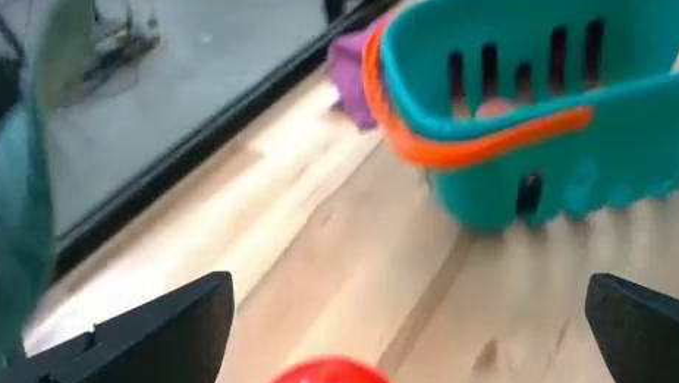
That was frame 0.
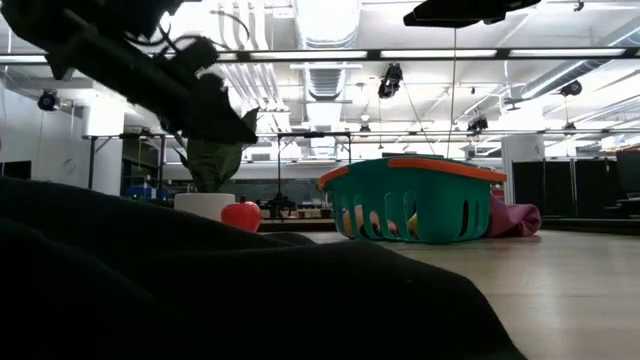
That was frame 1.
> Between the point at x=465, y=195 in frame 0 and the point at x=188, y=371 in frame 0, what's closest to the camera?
Should be the point at x=188, y=371 in frame 0.
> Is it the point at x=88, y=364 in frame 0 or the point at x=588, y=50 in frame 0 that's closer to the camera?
The point at x=88, y=364 in frame 0 is nearer.
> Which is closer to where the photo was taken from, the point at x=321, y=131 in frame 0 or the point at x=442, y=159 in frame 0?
Pretty sure it's the point at x=442, y=159 in frame 0.
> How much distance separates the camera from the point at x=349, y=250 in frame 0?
Maybe 12 in.
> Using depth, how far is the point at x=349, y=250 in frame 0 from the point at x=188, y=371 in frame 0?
9 in or so.
